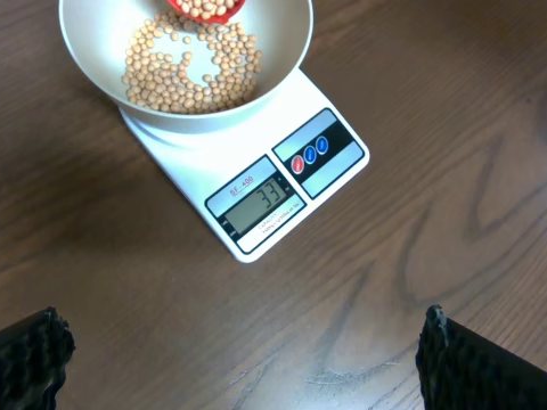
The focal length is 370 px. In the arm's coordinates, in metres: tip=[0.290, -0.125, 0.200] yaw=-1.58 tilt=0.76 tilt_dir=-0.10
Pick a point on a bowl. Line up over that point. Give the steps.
Bowl: at (101, 23)
Spot straight below the gripper: (221, 324)
Offset right in the image: about -0.098 m
Offset up in the image: about 0.211 m
Image right, in the arm's axes = (cos(yaw), sin(yaw)) = (cos(-1.58), sin(-1.58)) = (-0.009, -1.000)
Image up, in the arm's axes = (-sin(yaw), cos(yaw)) = (1.000, -0.009)
Move = offset right * image right + offset up * image up = -0.098 * (-0.009, -1.000) + 0.211 * (1.000, -0.009) = (0.212, 0.096) m
New position = tip + move = (0.290, -0.125) + (0.212, 0.096) = (0.502, -0.029) m
Length of the move = sqrt(0.212^2 + 0.096^2) = 0.233 m
Lined up to begin with (within 0.02 m)? 0.233 >= 0.02, so no
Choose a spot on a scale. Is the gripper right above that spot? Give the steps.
Scale: at (259, 171)
Spot straight below the gripper: (221, 324)
Offset right in the image: about 0.026 m
Offset up in the image: about 0.120 m
Image right, in the arm's axes = (cos(yaw), sin(yaw)) = (cos(-1.58), sin(-1.58)) = (-0.009, -1.000)
Image up, in the arm's axes = (-sin(yaw), cos(yaw)) = (1.000, -0.009)
Move = offset right * image right + offset up * image up = 0.026 * (-0.009, -1.000) + 0.120 * (1.000, -0.009) = (0.120, -0.027) m
New position = tip + move = (0.290, -0.125) + (0.120, -0.027) = (0.410, -0.152) m
Length of the move = sqrt(0.120^2 + (-0.027)^2) = 0.123 m
Lined up (within 0.02 m)? 0.123 >= 0.02, so no
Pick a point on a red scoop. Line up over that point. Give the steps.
Red scoop: at (218, 18)
Spot straight below the gripper: (221, 324)
Offset right in the image: about -0.012 m
Offset up in the image: about 0.199 m
Image right, in the arm's axes = (cos(yaw), sin(yaw)) = (cos(-1.58), sin(-1.58)) = (-0.009, -1.000)
Image up, in the arm's axes = (-sin(yaw), cos(yaw)) = (1.000, -0.009)
Move = offset right * image right + offset up * image up = -0.012 * (-0.009, -1.000) + 0.199 * (1.000, -0.009) = (0.199, 0.010) m
New position = tip + move = (0.290, -0.125) + (0.199, 0.010) = (0.489, -0.115) m
Length of the move = sqrt(0.199^2 + 0.010^2) = 0.199 m
Lined up to begin with (within 0.02 m)? 0.199 >= 0.02, so no
